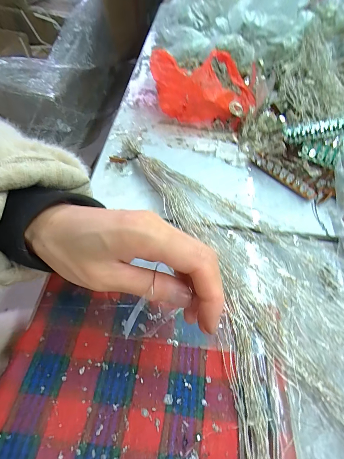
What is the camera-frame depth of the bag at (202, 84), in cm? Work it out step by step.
Opposite edges: (150, 70), (255, 70)
Physical size across the view ≈ 15.1 cm
Size in pixels = 255 - 150 = 105 px
Focal length ≈ 250 px
Depth = focal length · physical size / size in pixels = 250 · 15.1 / 105 = 36.0 cm
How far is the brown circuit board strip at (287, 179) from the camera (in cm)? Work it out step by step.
Opposite edges: (255, 154), (314, 198)
Physical size across the view ≈ 9.0 cm
Size in pixels = √((314 - 255)² + (198 - 154)²) = 74 px
Depth = focal length · physical size / size in pixels = 250 · 9.0 / 74 = 30.4 cm
